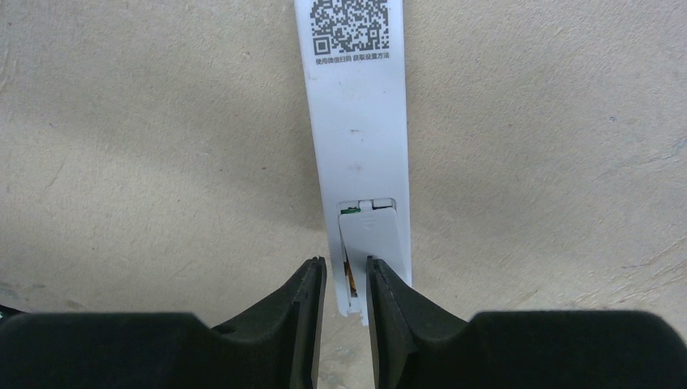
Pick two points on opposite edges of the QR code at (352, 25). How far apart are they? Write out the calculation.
Real size ≈ 2.5 cm
Opposite edges: (312, 28), (388, 24)
Apparent size = √((388 - 312)² + (28 - 24)²) = 76 px
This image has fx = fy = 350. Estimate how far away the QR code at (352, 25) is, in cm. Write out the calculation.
Distance from the camera = focal length × real size / apparent size = 350 × 2.5 / 76 = 11.5 cm
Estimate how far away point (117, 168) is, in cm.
16.1
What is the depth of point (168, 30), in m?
0.136
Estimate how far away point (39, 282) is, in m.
0.191
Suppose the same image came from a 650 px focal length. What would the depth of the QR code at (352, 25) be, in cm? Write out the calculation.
Distance from the camera = focal length × real size / apparent size = 650 × 2.5 / 76 = 21.4 cm
